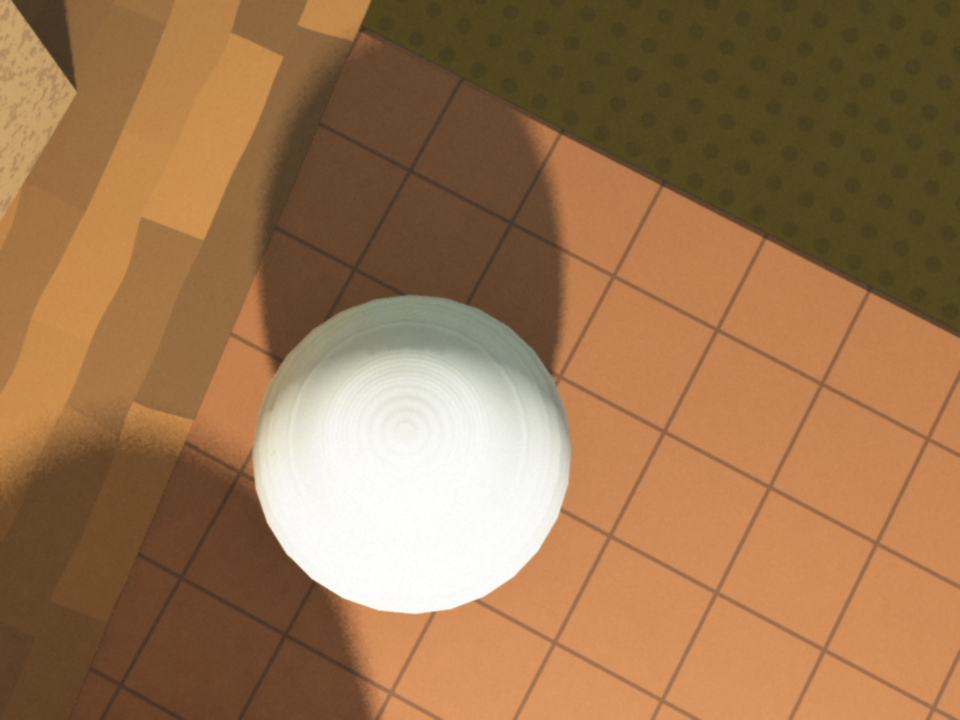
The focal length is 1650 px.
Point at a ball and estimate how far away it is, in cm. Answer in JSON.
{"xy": [411, 454], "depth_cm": 26.8}
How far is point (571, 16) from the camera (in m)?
1.281
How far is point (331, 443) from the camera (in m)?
0.271
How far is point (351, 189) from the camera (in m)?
0.334
